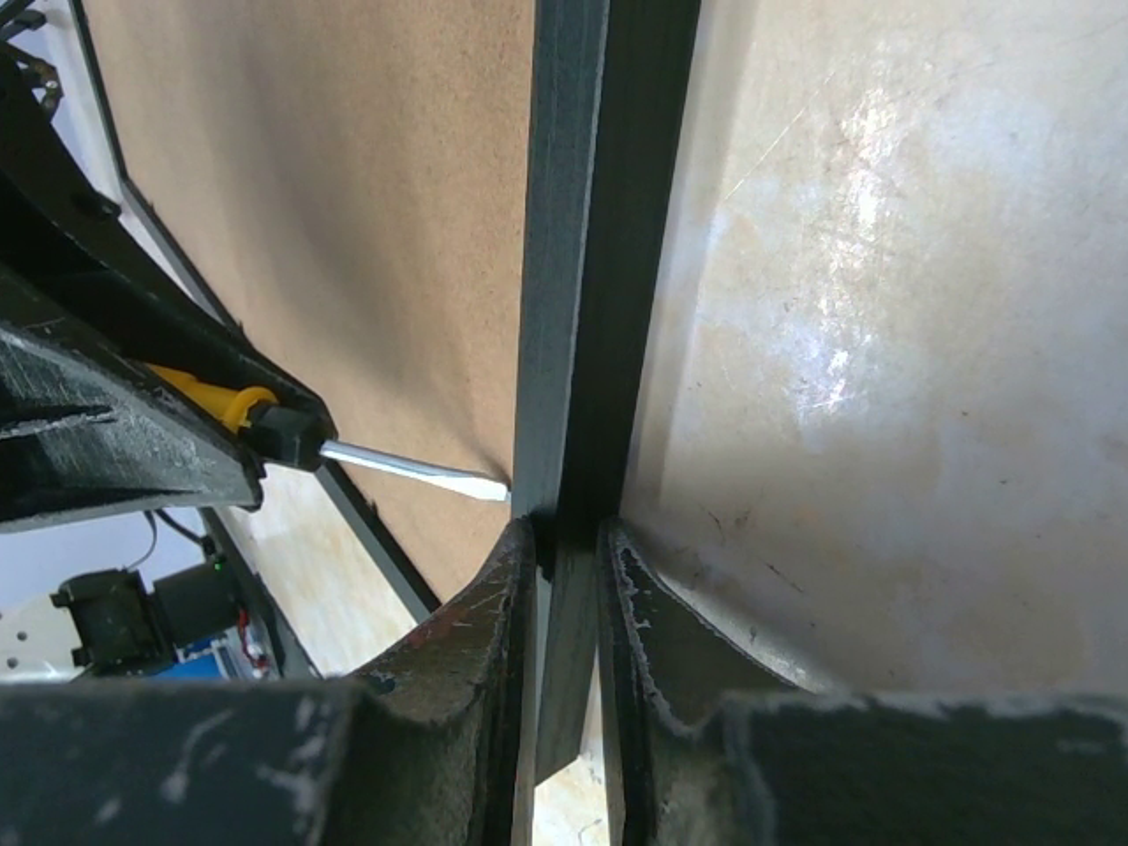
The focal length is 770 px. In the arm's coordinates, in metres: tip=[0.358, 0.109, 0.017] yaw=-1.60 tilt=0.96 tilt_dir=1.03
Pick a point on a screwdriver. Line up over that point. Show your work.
Screwdriver: at (275, 430)
Going straight down, the gripper lands at: (576, 533)
Offset right in the image ~ -0.066 m
Offset up in the image ~ 0.007 m
Image right, in the arm's axes = (cos(yaw), sin(yaw)) = (cos(-1.60), sin(-1.60)) = (-0.029, -1.000)
Image up, in the arm's axes = (-sin(yaw), cos(yaw)) = (1.000, -0.029)
Move = offset right * image right + offset up * image up = -0.066 * (-0.029, -1.000) + 0.007 * (1.000, -0.029) = (0.009, 0.066) m
Goal = tip + move = (0.358, 0.109) + (0.009, 0.066) = (0.367, 0.175) m
Distance to move = sqrt(0.009**2 + 0.066**2) = 0.067 m
Lined up before the move (within 0.02 m)? 0.067 >= 0.02, so no
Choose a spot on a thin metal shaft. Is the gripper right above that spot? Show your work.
Thin metal shaft: at (467, 483)
Going straight down, the gripper lands at: (576, 533)
Offset right in the image ~ -0.039 m
Offset up in the image ~ -0.006 m (measured in the arm's xy plane; from this camera angle, the point appears above the landing spot)
Image right, in the arm's axes = (cos(yaw), sin(yaw)) = (cos(-1.60), sin(-1.60)) = (-0.029, -1.000)
Image up, in the arm's axes = (-sin(yaw), cos(yaw)) = (1.000, -0.029)
Move = offset right * image right + offset up * image up = -0.039 * (-0.029, -1.000) + (-0.006) * (1.000, -0.029) = (-0.005, 0.039) m
Goal = tip + move = (0.358, 0.109) + (-0.005, 0.039) = (0.353, 0.148) m
Distance to move = sqrt((-0.005)**2 + 0.039**2) = 0.039 m
Lined up (within 0.02 m)? 0.039 >= 0.02, so no
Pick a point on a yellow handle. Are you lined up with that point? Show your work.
Yellow handle: at (230, 404)
Going straight down, the gripper lands at: (576, 533)
Offset right in the image ~ -0.073 m
Offset up in the image ~ 0.013 m
Image right, in the arm's axes = (cos(yaw), sin(yaw)) = (cos(-1.60), sin(-1.60)) = (-0.029, -1.000)
Image up, in the arm's axes = (-sin(yaw), cos(yaw)) = (1.000, -0.029)
Move = offset right * image right + offset up * image up = -0.073 * (-0.029, -1.000) + 0.013 * (1.000, -0.029) = (0.015, 0.073) m
Goal = tip + move = (0.358, 0.109) + (0.015, 0.073) = (0.373, 0.182) m
Distance to move = sqrt(0.015**2 + 0.073**2) = 0.075 m
Lined up (within 0.02 m)? 0.075 >= 0.02, so no
